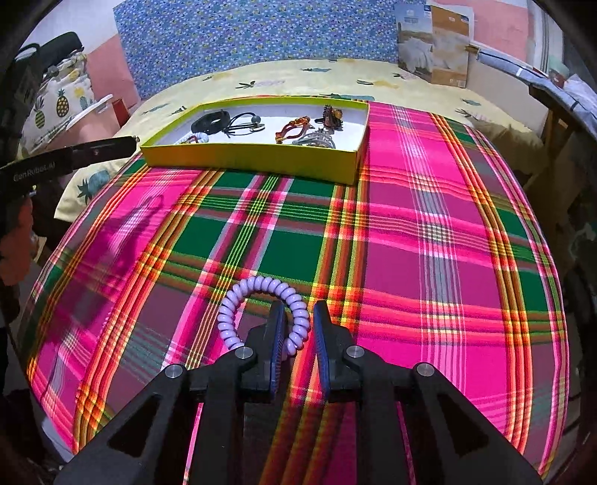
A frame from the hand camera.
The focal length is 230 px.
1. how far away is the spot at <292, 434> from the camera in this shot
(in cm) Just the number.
8.8
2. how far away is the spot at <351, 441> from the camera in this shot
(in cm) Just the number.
8.2
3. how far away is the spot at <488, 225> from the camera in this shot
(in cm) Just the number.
15.4
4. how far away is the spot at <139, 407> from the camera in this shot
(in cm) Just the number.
4.4
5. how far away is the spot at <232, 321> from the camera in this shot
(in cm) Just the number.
12.6
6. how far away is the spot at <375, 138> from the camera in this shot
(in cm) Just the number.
24.5
